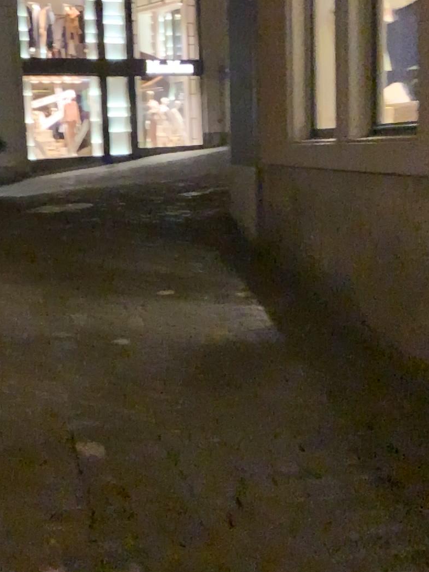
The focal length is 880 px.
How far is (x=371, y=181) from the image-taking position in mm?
4118

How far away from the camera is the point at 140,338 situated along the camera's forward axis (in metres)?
4.33

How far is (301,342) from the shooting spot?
4.18m

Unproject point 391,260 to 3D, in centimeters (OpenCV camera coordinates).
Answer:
(77, -11, 389)

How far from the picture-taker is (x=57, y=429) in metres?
3.32

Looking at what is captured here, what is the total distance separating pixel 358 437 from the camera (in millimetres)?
3180

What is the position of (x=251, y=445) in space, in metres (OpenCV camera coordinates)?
(0.13, 0.57, 3.16)

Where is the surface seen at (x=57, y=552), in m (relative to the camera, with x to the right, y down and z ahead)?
(-0.45, 0.76, 2.50)

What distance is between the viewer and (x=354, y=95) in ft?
14.8

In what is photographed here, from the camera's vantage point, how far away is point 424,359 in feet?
11.8

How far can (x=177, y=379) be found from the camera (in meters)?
3.79

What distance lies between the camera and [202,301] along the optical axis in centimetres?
492
